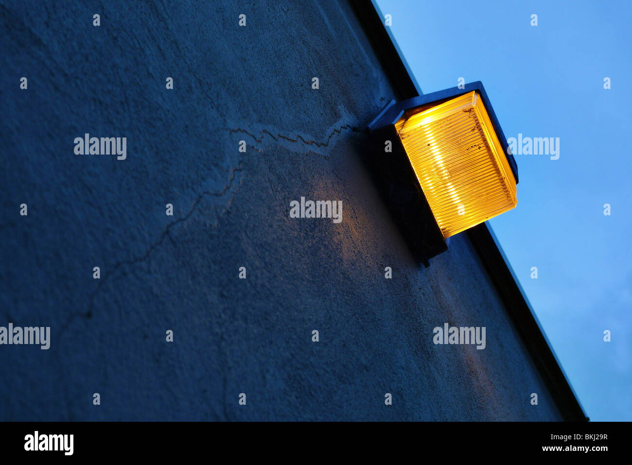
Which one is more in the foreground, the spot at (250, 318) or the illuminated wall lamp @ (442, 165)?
the spot at (250, 318)

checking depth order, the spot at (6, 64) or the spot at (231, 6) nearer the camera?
the spot at (6, 64)

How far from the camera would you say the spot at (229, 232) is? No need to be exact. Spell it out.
sixty centimetres

